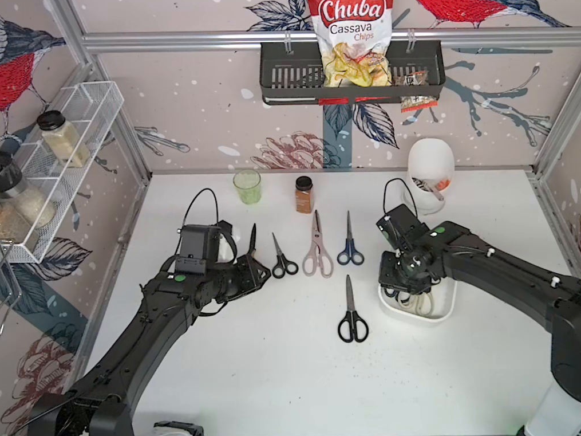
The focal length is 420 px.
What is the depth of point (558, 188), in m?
1.214
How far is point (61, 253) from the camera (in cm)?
90.6
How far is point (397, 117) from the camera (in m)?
1.178
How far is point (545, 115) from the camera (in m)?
1.175
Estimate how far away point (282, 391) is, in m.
0.841
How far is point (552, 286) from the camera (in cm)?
50.8
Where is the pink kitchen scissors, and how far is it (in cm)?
(319, 258), 103.8 cm
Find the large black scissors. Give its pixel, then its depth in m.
(352, 328), 0.915 m
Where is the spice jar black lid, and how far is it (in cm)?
(57, 131), 74.0 cm
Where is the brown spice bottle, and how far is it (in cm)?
(304, 203), 110.0 cm
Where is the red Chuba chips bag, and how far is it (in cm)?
(352, 10), 82.1 cm
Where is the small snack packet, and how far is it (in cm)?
(408, 102), 91.4 cm
